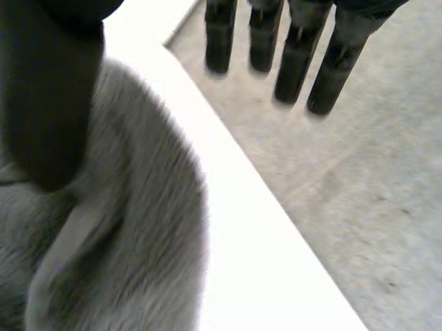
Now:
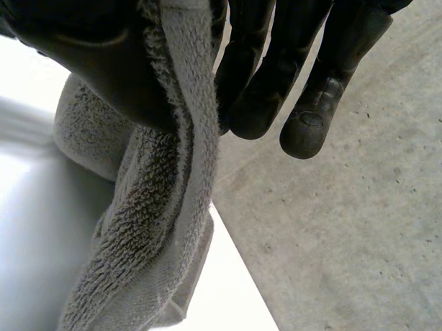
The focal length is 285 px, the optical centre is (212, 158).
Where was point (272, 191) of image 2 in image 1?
[384, 199]
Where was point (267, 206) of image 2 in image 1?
[379, 221]
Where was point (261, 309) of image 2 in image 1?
out of view
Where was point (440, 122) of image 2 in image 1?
out of view
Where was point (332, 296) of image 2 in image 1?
out of view
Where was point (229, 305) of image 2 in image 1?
out of view
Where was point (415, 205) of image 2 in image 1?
out of view
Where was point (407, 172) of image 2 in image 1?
out of view
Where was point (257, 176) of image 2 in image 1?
[356, 179]
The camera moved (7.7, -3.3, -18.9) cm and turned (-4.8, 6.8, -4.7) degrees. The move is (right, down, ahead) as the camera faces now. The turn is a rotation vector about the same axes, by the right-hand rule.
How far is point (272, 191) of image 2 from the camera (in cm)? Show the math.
Same point in image 1: (384, 199)
Lens distortion: small
Corrected for the turn = (384, 199) rotated by (4.8, -6.8, 4.7) degrees = (337, 185)
Parallax in x = 337 - 272 = 65 px
Pixels from centre = 337 - 212 = 125 px
Depth = (focal length * move right - pixels from centre * move ahead) / parallax = (285 * 7.7 - 125 * (-18.9)) / 65 = (2194.5 - (-2362.5)) / 65 = 4557 / 65 = 70.1 cm
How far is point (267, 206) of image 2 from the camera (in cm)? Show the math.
Same point in image 1: (379, 221)
Lens distortion: small
Corrected for the turn = (379, 221) rotated by (4.8, -6.8, 4.7) degrees = (330, 205)
Parallax in x = 330 - 267 = 63 px
Pixels from centre = 330 - 212 = 118 px
Depth = (focal length * move right - pixels from centre * move ahead) / parallax = (285 * 7.7 - 118 * (-18.9)) / 63 = (2194.5 - (-2230.2)) / 63 = 4424.7 / 63 = 70.2 cm
